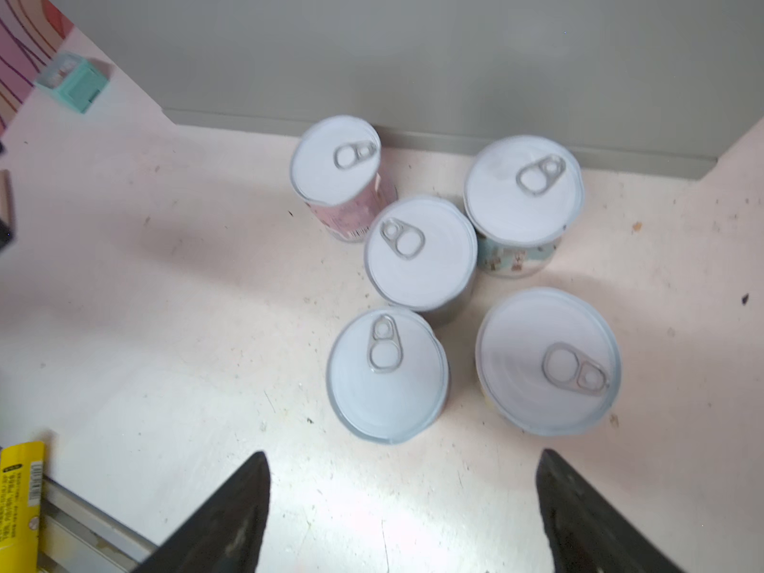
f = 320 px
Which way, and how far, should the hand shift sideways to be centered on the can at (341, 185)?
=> 3.9 cm left to line up with the can at (341, 185).
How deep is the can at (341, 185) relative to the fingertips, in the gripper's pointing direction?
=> Looks like 18.2 cm.
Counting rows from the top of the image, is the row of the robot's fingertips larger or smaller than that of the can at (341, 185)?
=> The row number is larger for the robot's fingertips.
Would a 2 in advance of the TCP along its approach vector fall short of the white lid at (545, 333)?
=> Yes
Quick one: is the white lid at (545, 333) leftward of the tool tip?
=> No
